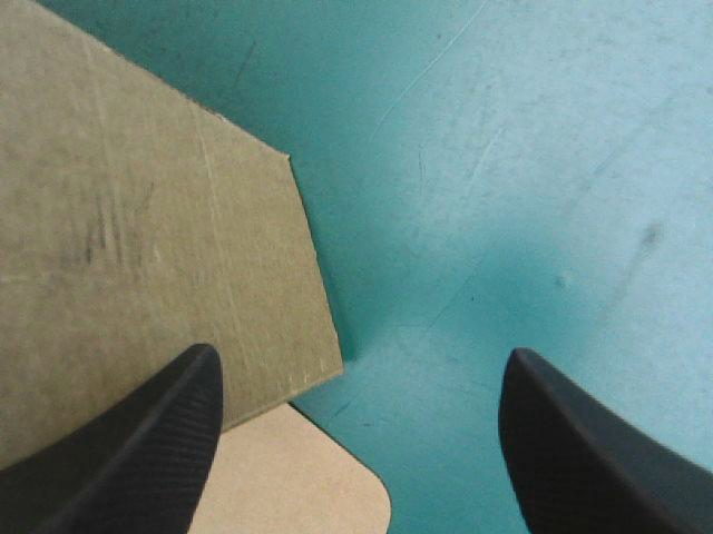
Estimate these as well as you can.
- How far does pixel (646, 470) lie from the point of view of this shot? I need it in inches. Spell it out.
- three inches
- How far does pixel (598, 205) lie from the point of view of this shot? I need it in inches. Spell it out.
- nine inches
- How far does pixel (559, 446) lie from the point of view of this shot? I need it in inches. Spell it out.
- four inches
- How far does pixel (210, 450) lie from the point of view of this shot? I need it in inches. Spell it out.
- four inches
